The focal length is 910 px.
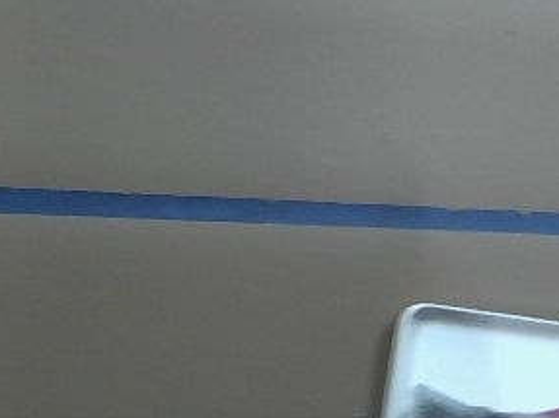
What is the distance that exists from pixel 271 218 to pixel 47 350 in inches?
3.94

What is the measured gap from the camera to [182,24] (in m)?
0.363

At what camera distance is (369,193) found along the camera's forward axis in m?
0.374

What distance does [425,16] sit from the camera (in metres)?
0.381

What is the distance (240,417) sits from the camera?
36.2cm

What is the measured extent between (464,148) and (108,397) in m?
0.177

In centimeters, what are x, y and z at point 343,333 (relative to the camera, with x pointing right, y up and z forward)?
(2.6, -5.1, 37.0)

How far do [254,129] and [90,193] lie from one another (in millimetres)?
69

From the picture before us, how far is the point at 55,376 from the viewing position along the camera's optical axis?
351mm

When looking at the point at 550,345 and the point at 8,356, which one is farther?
the point at 550,345

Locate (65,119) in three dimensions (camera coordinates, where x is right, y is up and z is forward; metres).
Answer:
(-0.083, 0.035, 0.355)

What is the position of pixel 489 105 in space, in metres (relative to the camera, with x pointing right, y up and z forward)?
(0.090, 0.044, 0.384)

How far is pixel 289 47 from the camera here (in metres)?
0.370

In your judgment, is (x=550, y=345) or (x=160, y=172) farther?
(x=550, y=345)

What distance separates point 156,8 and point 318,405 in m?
0.172

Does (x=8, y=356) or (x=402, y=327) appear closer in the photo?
(x=8, y=356)

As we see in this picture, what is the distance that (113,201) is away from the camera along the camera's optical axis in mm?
357

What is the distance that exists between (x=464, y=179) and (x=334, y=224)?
6.0 centimetres

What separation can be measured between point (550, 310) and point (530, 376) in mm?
30

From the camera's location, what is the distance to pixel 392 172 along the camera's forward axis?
376mm

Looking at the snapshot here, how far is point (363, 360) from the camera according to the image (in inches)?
14.62
